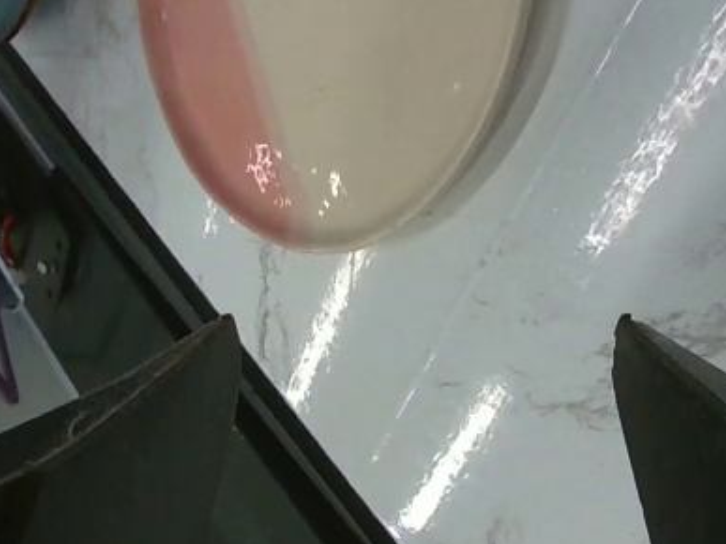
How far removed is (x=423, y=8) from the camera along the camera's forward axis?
23.7 cm

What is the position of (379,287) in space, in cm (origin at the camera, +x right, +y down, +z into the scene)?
(0.7, 0.6, 27.8)

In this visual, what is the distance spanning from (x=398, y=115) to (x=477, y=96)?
3.5 centimetres

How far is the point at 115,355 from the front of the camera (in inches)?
17.33

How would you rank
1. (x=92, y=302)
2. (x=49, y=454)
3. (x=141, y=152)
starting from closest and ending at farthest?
(x=49, y=454), (x=141, y=152), (x=92, y=302)

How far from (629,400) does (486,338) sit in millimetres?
110

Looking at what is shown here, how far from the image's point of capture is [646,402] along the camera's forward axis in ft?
0.404

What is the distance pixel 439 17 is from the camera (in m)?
0.233

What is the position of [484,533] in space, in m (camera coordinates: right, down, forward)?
(0.044, 0.094, 0.263)

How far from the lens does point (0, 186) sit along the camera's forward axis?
477mm

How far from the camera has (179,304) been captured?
39.1cm

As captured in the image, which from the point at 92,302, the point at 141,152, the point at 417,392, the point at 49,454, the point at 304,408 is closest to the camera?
the point at 49,454

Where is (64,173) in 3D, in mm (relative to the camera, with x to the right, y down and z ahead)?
(-179, -60, 460)

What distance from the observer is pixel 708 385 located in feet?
0.333

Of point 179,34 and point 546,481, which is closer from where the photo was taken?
point 546,481

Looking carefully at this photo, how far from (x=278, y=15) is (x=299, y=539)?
22.9cm

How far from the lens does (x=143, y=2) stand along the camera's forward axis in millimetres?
335

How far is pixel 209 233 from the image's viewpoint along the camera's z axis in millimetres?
354

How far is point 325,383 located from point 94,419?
21.7 centimetres

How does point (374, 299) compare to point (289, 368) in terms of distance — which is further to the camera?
point (289, 368)

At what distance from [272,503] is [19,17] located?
0.277m

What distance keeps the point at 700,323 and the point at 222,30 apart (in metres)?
0.225

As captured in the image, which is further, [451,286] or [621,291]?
[451,286]
